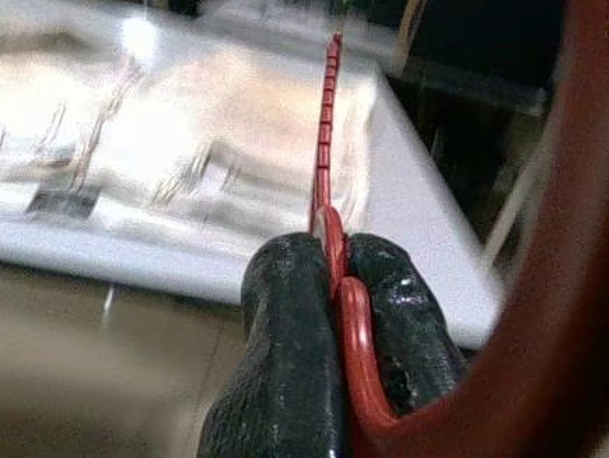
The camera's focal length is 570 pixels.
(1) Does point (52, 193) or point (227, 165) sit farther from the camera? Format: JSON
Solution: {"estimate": "point (227, 165)"}
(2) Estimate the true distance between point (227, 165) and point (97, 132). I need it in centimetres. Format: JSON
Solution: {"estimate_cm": 10.6}
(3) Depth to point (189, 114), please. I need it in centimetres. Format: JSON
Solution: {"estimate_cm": 55.2}
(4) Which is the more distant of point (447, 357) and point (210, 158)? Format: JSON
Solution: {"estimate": "point (210, 158)"}
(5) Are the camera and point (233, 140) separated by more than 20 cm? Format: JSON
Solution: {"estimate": true}
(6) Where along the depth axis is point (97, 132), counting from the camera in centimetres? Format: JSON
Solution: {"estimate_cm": 44.8}
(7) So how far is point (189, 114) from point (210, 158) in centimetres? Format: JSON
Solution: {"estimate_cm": 11.9}
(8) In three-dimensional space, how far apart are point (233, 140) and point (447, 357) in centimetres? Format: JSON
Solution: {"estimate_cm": 47.1}
